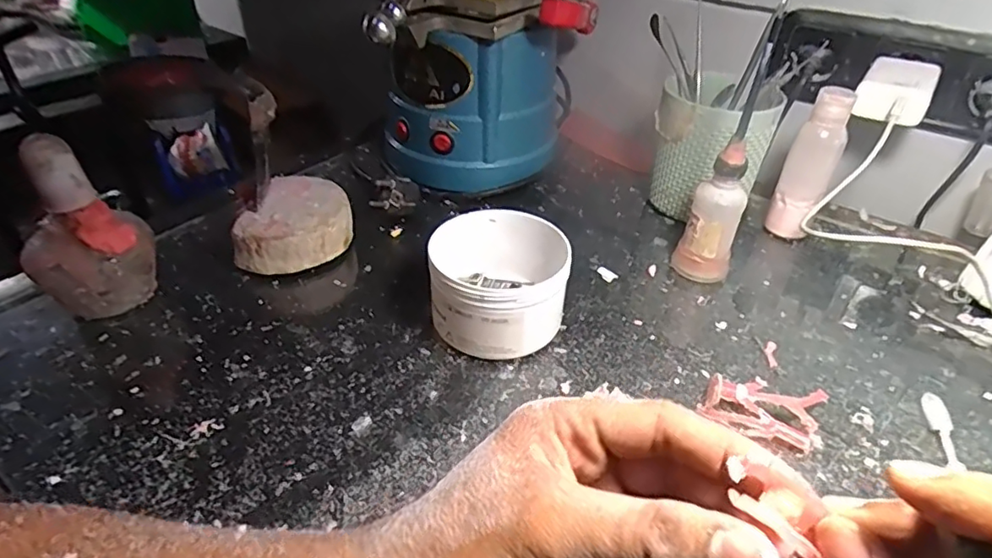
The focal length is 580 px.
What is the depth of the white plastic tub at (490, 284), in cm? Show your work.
Edge pixels: (499, 208), (499, 359)
True size ≈ 10.4 cm
Size in pixels = 359 - 208 = 151 px
Distance from the camera = focal length · true size / size in pixels = 580 · 10.4 / 151 = 39.9 cm
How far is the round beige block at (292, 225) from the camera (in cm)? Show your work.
Edge pixels: (231, 229), (353, 229)
True size ≈ 9.8 cm
Size in pixels = 353 - 231 = 122 px
Distance from the camera = focal length · true size / size in pixels = 580 · 9.8 / 122 = 46.6 cm
